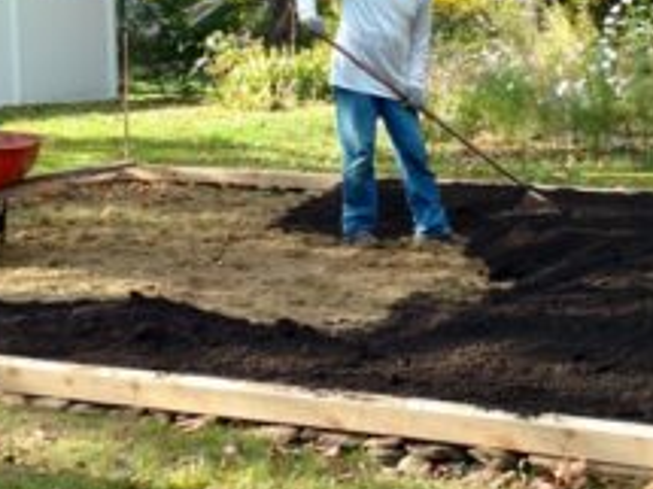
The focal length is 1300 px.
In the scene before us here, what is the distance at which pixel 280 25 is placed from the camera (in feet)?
66.0

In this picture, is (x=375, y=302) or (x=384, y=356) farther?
(x=375, y=302)

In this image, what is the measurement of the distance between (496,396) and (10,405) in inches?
62.3

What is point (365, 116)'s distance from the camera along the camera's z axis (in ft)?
22.4

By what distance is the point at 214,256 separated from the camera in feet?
21.5

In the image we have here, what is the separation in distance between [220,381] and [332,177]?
4799mm

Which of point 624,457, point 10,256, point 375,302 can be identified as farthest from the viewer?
point 10,256

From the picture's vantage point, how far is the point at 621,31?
39.6ft

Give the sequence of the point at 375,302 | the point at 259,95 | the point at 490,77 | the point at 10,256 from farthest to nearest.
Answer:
the point at 259,95
the point at 490,77
the point at 10,256
the point at 375,302

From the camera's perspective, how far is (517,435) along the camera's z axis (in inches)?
145

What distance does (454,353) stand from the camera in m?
4.48

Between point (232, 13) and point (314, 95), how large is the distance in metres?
7.91

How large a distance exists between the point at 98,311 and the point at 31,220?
2.75 metres

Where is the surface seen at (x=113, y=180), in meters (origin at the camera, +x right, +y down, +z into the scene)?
(-1.43, -0.44, 8.89)

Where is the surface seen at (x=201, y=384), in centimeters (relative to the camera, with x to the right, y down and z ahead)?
(-39, 44, 414)

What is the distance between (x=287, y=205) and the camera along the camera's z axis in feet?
26.4

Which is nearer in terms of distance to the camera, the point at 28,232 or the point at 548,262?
the point at 548,262

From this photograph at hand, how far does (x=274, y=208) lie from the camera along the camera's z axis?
7.95 meters

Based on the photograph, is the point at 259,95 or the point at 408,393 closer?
the point at 408,393

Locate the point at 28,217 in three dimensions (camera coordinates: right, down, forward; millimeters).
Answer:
(-1742, -165, 7778)

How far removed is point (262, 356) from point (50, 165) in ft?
22.3

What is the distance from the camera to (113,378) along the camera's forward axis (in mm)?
4234

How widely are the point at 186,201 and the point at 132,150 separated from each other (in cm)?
365
